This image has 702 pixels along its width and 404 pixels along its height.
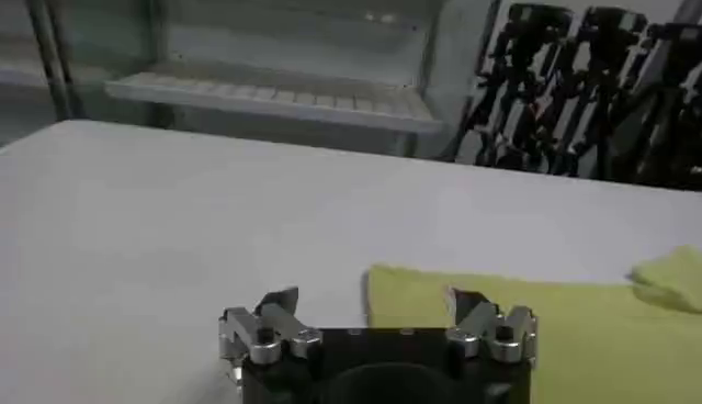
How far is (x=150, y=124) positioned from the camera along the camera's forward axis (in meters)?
1.254

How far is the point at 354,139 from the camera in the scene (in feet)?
4.440

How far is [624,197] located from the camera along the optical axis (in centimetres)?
56.4

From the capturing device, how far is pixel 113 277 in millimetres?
276

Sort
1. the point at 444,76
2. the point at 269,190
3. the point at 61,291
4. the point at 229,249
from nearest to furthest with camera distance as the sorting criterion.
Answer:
1. the point at 61,291
2. the point at 229,249
3. the point at 269,190
4. the point at 444,76

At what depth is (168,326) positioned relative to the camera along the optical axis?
0.803 ft

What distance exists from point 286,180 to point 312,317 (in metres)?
0.222

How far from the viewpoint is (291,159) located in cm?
50.9

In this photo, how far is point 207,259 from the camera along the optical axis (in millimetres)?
309

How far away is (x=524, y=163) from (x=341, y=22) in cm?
75.2

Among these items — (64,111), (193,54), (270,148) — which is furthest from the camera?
(193,54)

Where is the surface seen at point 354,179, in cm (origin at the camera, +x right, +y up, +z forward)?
(0.3, 3.6, 48.2)

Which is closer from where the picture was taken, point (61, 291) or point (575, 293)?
point (61, 291)

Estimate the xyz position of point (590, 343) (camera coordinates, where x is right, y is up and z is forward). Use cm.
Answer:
(18.9, -10.8, 28.4)

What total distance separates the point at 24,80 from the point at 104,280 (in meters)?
0.891

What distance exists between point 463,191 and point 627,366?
0.275m

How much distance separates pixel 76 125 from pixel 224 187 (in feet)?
0.898

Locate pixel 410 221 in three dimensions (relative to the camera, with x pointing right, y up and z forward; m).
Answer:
(0.066, -0.016, 0.410)

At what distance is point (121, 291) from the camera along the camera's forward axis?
10.45 inches

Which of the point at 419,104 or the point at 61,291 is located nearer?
the point at 61,291

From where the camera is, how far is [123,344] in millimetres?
229

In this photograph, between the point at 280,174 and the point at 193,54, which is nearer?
the point at 280,174
